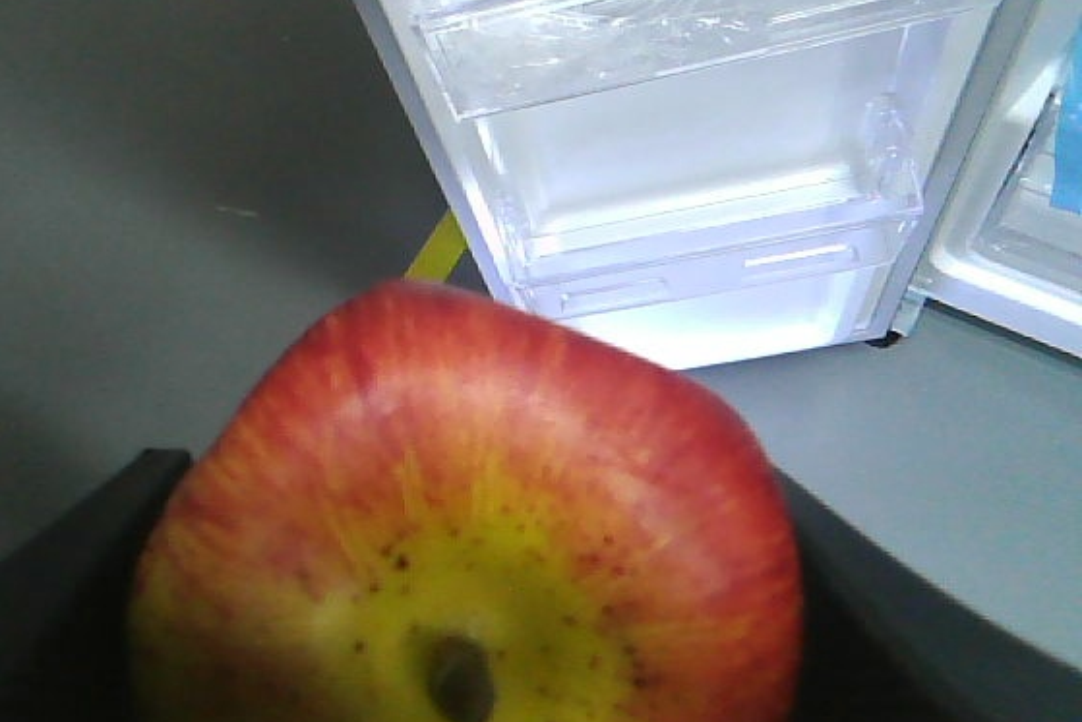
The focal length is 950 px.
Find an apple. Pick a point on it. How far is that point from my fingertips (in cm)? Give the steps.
Where the fingertips would meet: pixel (470, 517), depth ≈ 12.0 cm
Apple: pixel (477, 544), depth ≈ 9.1 cm
Forward = object depth − fingertip depth = 9.1 − 12.0 = -2.9 cm
Right of the fingertips ≈ 0.1 cm
Down from the fingertips ≈ -0.5 cm
Distance = √(forward² + right² + down²) = √((-2.9)² + 0.1² + (-0.5)²) = 2.9 cm
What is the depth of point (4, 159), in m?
1.550
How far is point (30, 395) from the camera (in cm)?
131.6
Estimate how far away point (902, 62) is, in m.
0.583
